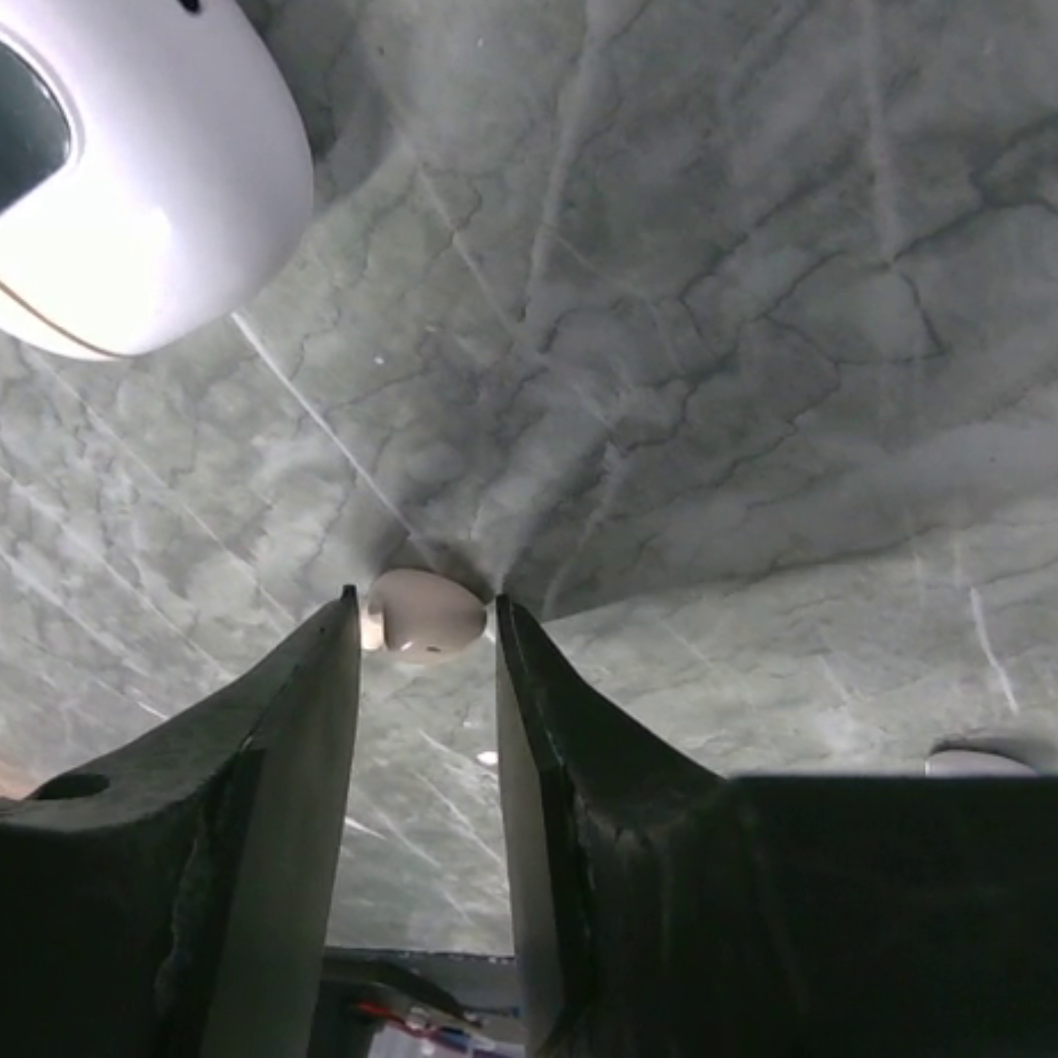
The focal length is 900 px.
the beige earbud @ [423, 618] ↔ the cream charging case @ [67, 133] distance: 4 inches
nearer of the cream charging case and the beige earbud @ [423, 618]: The cream charging case
